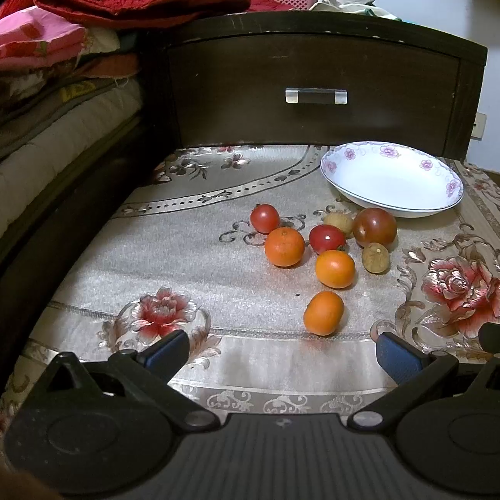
Operator: To retreat from the white flowered plate at column 399, row 177, should a gripper at the image's centre head right or left in the picture?
Robot: Left.
Operator: Suppose the gripper picks items starting from the bottom of the frame and working up. Which of the cherry tomato at column 264, row 217 or the small orange fruit at column 324, row 311 does it pick second?
Robot: The cherry tomato.
